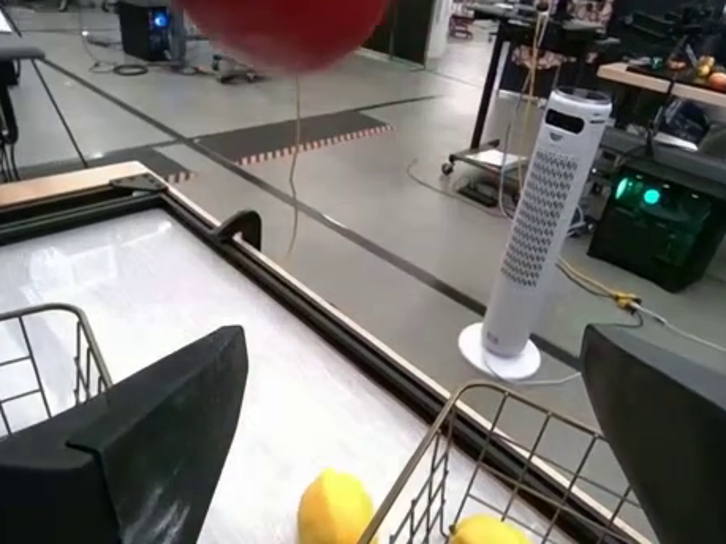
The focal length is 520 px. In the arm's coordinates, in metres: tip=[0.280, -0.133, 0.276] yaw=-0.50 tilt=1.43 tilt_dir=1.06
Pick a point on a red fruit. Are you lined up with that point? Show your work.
Red fruit: at (288, 21)
Going straight down, the gripper lands: below the picture
Gap right in the picture ≈ -0.038 m
Gap up in the picture ≈ 0.067 m
Picture right, in the arm's axes = (cos(yaw), sin(yaw)) = (cos(-0.50), sin(-0.50)) = (0.878, -0.479)
Picture up, in the arm's axes = (-sin(yaw), cos(yaw)) = (0.479, 0.878)
Move = gap right × picture right + gap up × picture up = -0.038 × (0.878, -0.479) + 0.067 × (0.479, 0.878) = (-0.001, 0.077) m
Target = tip + move = (0.280, -0.133) + (-0.001, 0.077) = (0.279, -0.056) m
Length of the move = √((-0.001)² + 0.077²) = 0.077 m
Lined up (within 0.02 m)? 0.077 ≥ 0.02, so no
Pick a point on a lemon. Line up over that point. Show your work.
Lemon: at (334, 510)
Going straight down, the gripper lands: below the picture
Gap right in the picture ≈ -0.008 m
Gap up in the picture ≈ 0.130 m
Picture right, in the arm's axes = (cos(yaw), sin(yaw)) = (cos(-0.50), sin(-0.50)) = (0.878, -0.479)
Picture up, in the arm's axes = (-sin(yaw), cos(yaw)) = (0.479, 0.878)
Move = gap right × picture right + gap up × picture up = -0.008 × (0.878, -0.479) + 0.130 × (0.479, 0.878) = (0.055, 0.118) m
Target = tip + move = (0.280, -0.133) + (0.055, 0.118) = (0.335, -0.015) m
Length of the move = √(0.055² + 0.118²) = 0.130 m
Already lined up (within 0.02 m)? 0.130 ≥ 0.02, so no
